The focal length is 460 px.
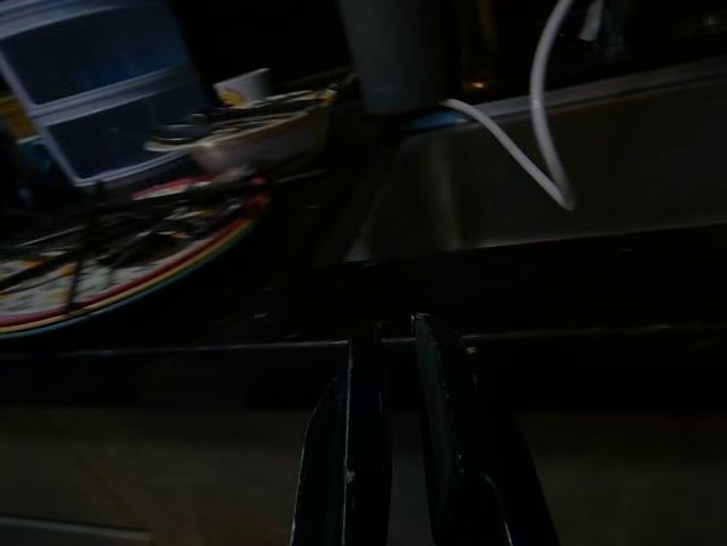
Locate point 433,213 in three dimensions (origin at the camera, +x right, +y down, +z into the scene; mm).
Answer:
(87, -63, 560)

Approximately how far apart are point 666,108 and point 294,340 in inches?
20.64

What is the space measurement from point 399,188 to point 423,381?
421 mm

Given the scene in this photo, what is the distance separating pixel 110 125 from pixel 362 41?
353mm

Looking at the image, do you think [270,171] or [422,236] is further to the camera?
[422,236]

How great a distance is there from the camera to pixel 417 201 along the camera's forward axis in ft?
1.748

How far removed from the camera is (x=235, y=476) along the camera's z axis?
0.973 feet

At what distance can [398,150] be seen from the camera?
0.541 m

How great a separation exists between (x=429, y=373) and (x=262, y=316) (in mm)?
152

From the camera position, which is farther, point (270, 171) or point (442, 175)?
point (442, 175)

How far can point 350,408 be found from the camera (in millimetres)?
76

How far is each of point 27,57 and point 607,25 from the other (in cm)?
70.0

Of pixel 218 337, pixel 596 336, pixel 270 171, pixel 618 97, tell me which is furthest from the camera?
pixel 618 97

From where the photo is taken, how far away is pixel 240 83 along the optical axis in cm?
61.9

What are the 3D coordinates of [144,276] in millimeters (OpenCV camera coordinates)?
(-115, 6, 244)

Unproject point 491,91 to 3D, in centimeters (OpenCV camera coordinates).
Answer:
(16.2, -21.7, 57.5)

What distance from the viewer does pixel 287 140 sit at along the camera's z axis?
1.315 ft

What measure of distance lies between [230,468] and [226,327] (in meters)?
0.124

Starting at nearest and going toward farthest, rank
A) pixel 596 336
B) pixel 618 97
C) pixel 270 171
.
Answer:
pixel 596 336
pixel 270 171
pixel 618 97

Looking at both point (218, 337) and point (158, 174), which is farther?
point (158, 174)

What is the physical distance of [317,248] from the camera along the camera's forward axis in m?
0.297

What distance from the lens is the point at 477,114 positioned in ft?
1.817

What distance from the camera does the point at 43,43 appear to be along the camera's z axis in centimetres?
57.1
